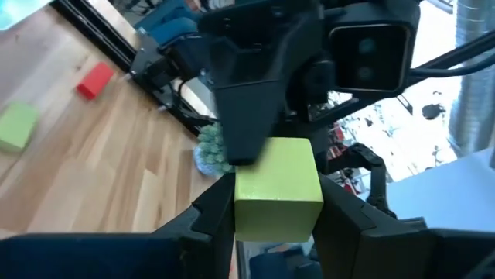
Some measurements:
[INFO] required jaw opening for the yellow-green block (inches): 1.2
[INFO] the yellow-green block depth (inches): 3.3
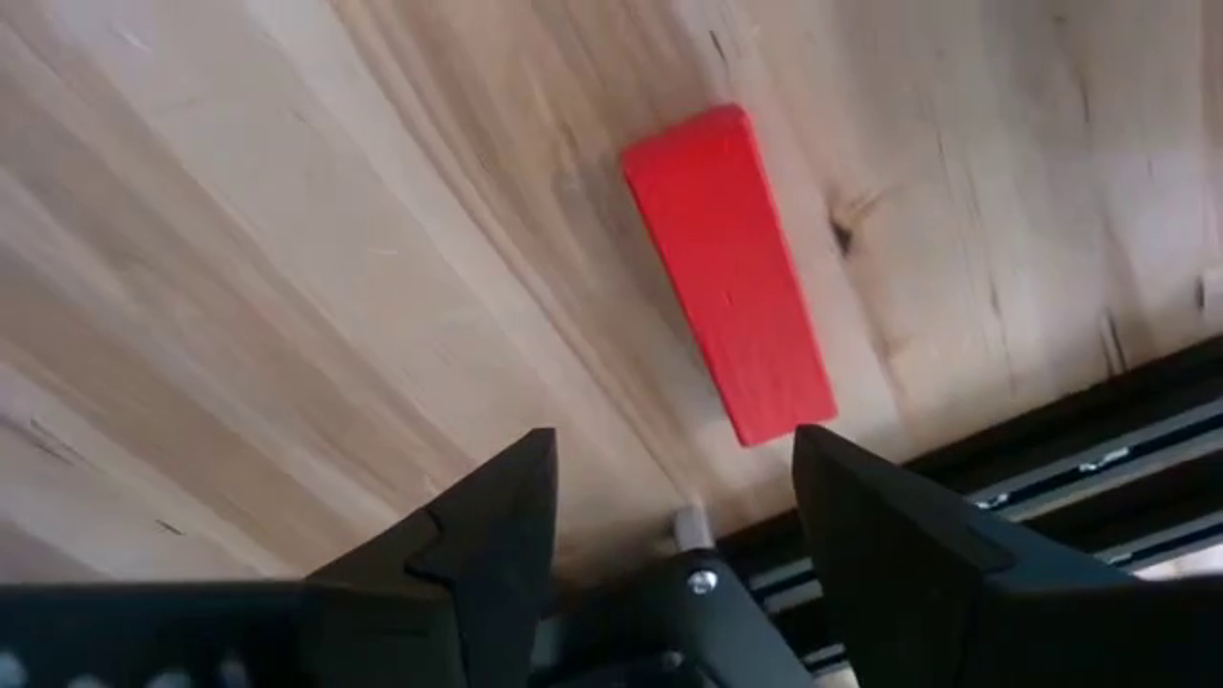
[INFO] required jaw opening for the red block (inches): 1.2
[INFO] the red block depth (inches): 5.9
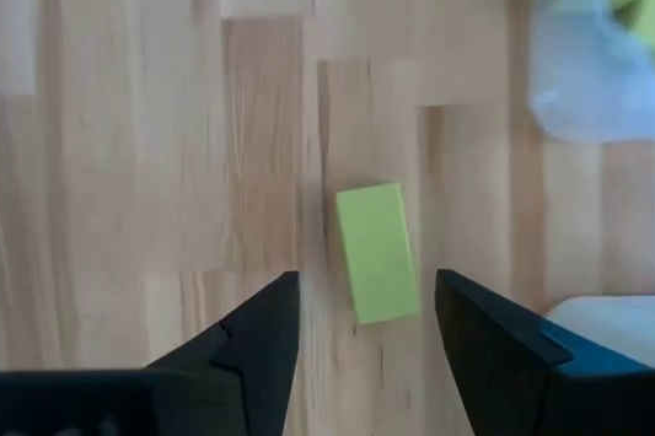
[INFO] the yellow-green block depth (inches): 7.1
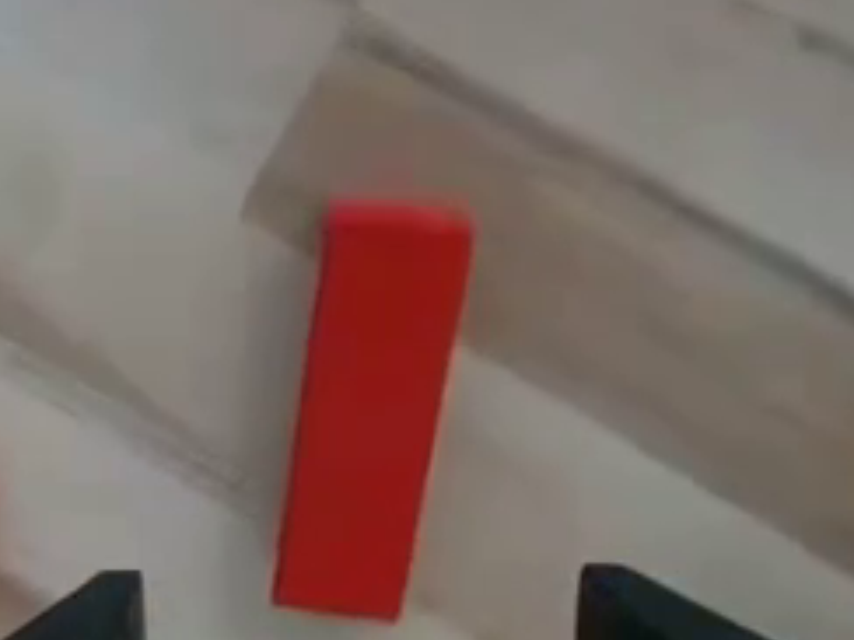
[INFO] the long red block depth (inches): 8.0
